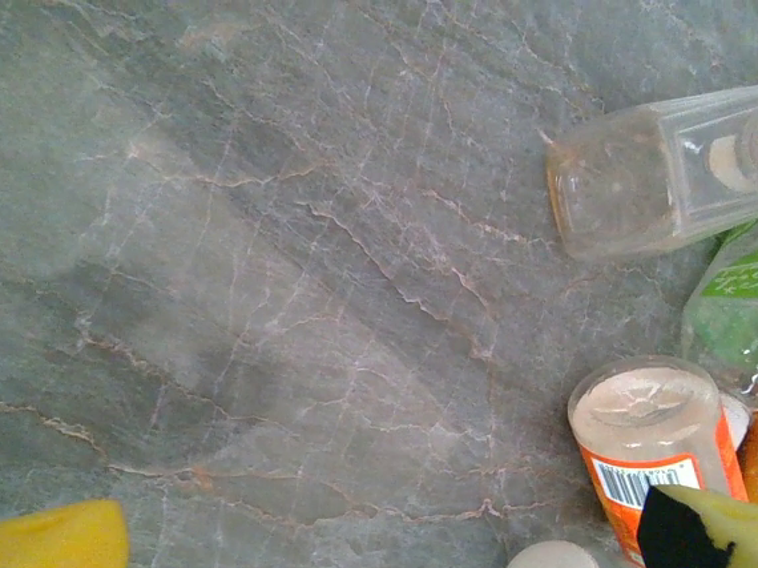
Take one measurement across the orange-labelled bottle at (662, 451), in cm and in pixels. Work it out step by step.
Physical size: about 5.6 cm
Edge pixels: (591, 479), (728, 426)
Apparent size = sqrt((728 - 591)^2 + (479 - 426)^2) = 147 px
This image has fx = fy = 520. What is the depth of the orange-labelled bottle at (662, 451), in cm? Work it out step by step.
Distance = focal length * physical size / apparent size = 520 * 5.6 / 147 = 19.8 cm
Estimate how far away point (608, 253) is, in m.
0.224
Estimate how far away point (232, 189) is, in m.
0.173
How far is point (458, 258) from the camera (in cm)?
21.6
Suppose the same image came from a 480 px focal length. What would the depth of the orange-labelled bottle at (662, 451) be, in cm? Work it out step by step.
Distance = focal length * physical size / apparent size = 480 * 5.6 / 147 = 18.3 cm
